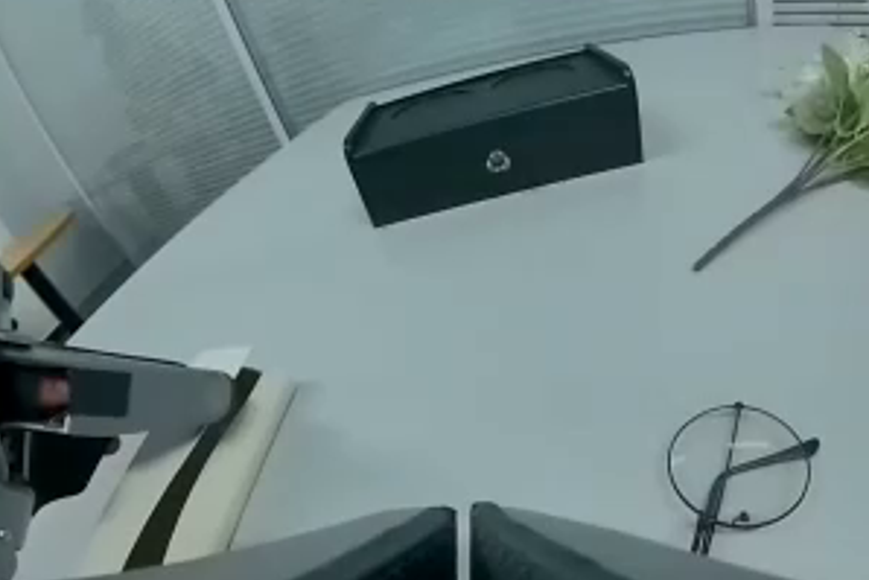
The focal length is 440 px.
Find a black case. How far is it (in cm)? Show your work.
Location: (552, 120)
Edge pixels: (351, 169), (637, 99)
Size in the image = sqrt((637 - 351)^2 + (169 - 99)^2) = 294 px
Real size: about 24.3 cm
Depth = focal length * real size / size in the image = 440 * 24.3 / 294 = 36.4 cm
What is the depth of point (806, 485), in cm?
13.4
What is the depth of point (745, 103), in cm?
40.6
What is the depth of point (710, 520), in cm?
13.7
